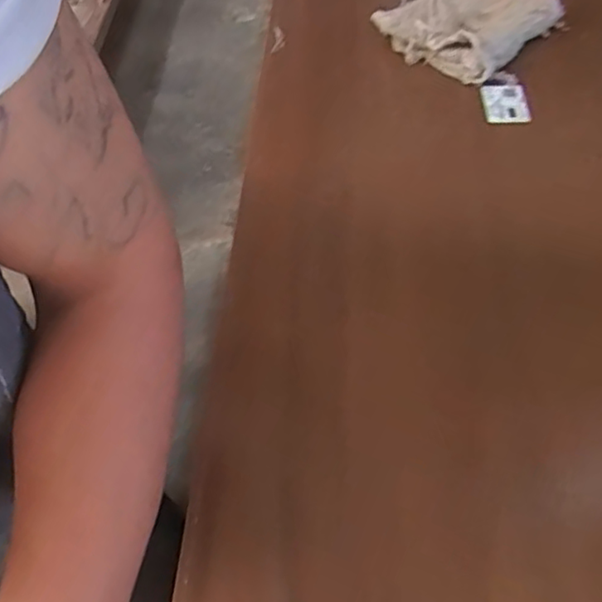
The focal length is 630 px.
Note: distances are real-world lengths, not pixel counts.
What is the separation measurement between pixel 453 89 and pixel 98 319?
562mm

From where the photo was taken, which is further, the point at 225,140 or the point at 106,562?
the point at 225,140

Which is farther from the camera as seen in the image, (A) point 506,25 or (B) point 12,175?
(A) point 506,25

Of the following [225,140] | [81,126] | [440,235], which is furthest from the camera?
[440,235]

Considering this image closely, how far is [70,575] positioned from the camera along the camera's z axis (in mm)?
281

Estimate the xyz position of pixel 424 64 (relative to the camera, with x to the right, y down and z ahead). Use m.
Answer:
(0.138, -0.268, 0.728)

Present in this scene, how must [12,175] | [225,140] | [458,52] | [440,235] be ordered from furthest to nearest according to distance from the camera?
1. [440,235]
2. [225,140]
3. [458,52]
4. [12,175]

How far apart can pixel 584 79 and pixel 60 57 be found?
0.776m

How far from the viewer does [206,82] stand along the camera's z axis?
0.920 meters

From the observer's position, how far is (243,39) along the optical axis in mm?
981

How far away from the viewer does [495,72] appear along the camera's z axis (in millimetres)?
676

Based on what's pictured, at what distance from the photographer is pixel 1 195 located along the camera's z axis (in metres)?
0.224

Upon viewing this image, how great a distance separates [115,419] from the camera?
0.298 meters

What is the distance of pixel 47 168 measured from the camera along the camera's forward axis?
23.1cm

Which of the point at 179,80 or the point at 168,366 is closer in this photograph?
the point at 168,366

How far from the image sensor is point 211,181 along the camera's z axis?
802 mm

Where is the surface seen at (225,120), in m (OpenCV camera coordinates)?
(-0.102, -0.242, 0.846)

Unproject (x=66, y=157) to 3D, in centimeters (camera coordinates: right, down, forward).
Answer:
(-9.0, -5.5, 23.8)

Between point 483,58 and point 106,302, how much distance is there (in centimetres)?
54.2

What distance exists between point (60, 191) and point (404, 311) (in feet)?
2.768

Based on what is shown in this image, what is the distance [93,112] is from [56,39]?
3.2 cm

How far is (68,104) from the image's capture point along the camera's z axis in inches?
9.27

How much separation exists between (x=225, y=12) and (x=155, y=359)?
0.891m
